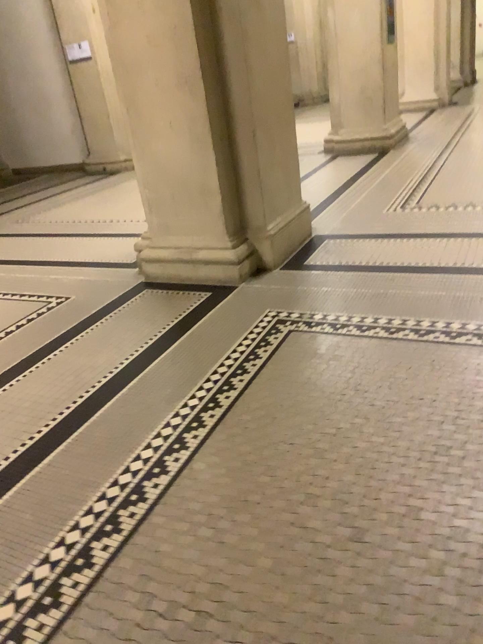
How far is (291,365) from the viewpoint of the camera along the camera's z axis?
2230mm

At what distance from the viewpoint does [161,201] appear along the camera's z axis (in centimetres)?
327

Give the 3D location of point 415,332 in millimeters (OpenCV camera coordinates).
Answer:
(754, 74, 2312)

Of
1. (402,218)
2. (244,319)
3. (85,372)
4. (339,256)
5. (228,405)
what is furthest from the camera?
(402,218)

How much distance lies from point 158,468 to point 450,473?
901 mm

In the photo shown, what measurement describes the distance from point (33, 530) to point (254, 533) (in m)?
0.66

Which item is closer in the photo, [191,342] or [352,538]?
[352,538]

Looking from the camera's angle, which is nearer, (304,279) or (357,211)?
(304,279)

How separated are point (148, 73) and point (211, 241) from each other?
3.24 feet

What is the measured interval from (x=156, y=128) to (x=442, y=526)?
8.36 ft

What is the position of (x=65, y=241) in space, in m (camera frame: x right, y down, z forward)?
(-1.57, -0.66, 4.80)

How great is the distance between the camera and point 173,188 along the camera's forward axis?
3.20 metres

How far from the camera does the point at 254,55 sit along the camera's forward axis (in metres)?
2.97

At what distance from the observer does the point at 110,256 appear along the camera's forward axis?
164 inches

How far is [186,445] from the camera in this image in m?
1.85

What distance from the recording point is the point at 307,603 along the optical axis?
1.23 metres

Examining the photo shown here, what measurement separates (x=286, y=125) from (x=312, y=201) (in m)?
1.33

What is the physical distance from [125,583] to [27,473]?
0.65m

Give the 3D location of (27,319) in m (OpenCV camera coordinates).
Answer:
(-1.26, 0.03, 3.18)

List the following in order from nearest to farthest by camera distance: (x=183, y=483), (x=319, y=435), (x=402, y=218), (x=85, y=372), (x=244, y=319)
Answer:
(x=183, y=483) < (x=319, y=435) < (x=85, y=372) < (x=244, y=319) < (x=402, y=218)

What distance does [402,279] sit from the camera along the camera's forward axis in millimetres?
2873

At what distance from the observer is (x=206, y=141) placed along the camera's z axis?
297 centimetres

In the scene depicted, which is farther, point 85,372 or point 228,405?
point 85,372
